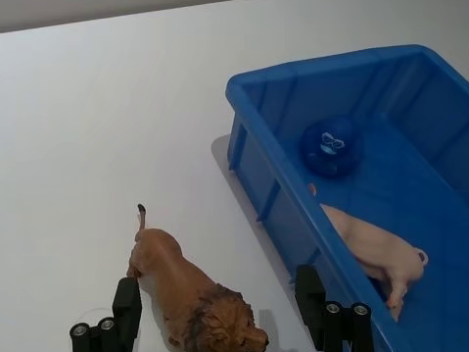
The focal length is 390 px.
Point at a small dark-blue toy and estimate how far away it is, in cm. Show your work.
Position in the image: (331, 145)
Edges: (303, 157), (361, 138)
Apparent size = √((361 − 303)² + (157 − 138)²) = 61 px
Actual size ≈ 4.3 cm
Distance = focal length × actual size / apparent size = 390 × 4.3 / 61 = 27.5 cm
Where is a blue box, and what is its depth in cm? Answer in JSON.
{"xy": [433, 181], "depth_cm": 30.0}
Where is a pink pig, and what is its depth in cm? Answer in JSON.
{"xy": [387, 258], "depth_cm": 22.5}
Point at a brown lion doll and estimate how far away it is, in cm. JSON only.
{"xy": [209, 319], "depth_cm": 16.0}
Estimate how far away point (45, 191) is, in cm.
25.8
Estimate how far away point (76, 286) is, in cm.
22.2
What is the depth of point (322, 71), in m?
0.262
